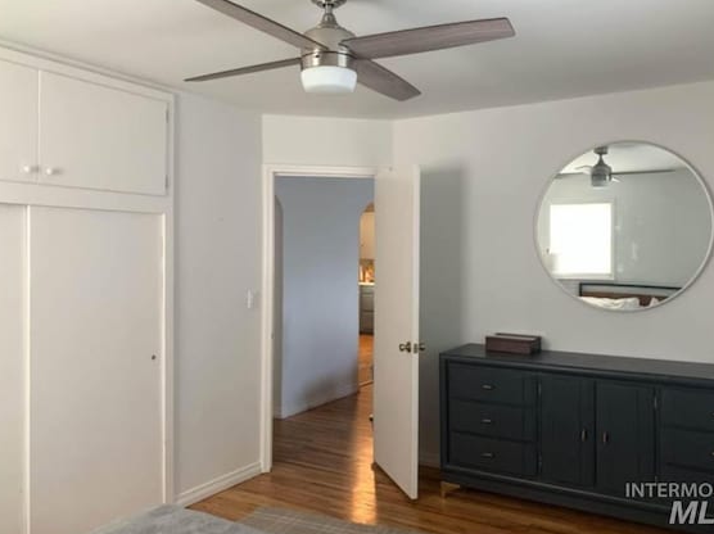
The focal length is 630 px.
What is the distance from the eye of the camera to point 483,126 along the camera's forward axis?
13.3 feet

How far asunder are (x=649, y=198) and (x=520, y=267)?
2.80 feet

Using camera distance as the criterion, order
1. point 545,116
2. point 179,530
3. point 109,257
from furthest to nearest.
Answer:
point 545,116 → point 109,257 → point 179,530

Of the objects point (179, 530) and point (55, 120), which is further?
point (55, 120)

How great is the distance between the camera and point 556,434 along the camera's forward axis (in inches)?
135

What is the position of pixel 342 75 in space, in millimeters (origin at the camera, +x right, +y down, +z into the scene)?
(-47, -619, 2012)

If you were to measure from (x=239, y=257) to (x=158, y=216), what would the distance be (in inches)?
26.1

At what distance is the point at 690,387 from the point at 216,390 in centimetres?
265

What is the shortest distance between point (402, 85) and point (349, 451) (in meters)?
3.03

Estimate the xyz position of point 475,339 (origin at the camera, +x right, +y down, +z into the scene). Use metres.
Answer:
(0.78, 0.48, 4.11)

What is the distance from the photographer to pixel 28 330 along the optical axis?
2.91m

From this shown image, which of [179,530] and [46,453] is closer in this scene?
[179,530]

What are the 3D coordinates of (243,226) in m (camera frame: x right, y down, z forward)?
(-0.73, -0.26, 4.05)

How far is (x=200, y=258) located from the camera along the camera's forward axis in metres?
3.78

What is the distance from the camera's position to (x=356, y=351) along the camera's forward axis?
6387 millimetres

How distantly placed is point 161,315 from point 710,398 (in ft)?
9.44

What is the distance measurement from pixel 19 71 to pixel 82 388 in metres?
1.51

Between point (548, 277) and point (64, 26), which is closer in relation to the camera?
point (64, 26)

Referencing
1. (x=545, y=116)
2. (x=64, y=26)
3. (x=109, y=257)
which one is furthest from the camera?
(x=545, y=116)

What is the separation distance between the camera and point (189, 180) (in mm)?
3690

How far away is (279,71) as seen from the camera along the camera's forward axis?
317 centimetres

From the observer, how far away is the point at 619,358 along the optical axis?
3540 mm

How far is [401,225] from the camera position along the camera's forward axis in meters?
3.83
